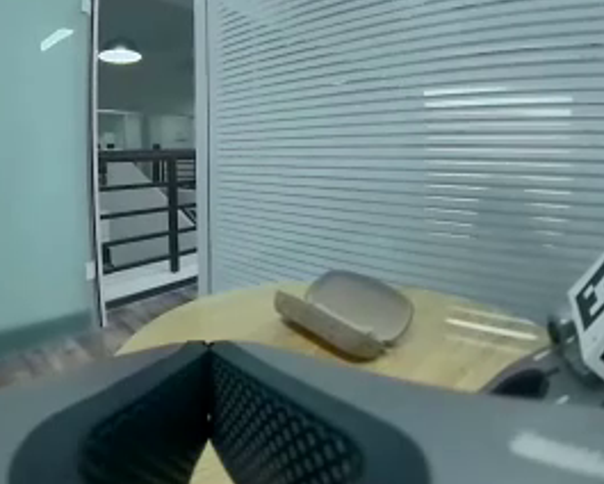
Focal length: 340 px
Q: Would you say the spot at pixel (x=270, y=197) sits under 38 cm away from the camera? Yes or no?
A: No
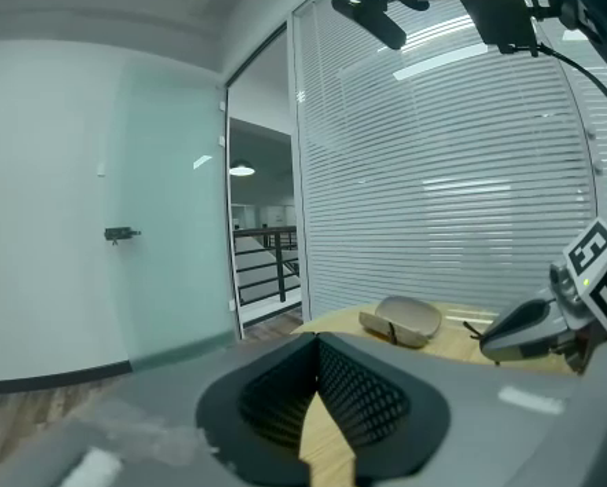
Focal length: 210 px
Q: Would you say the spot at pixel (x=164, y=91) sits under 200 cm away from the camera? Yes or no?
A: Yes
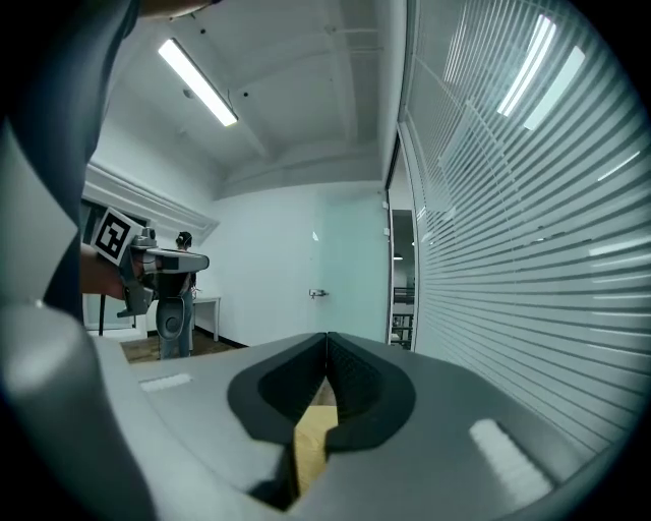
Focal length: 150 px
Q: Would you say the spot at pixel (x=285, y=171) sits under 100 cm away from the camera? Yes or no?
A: No
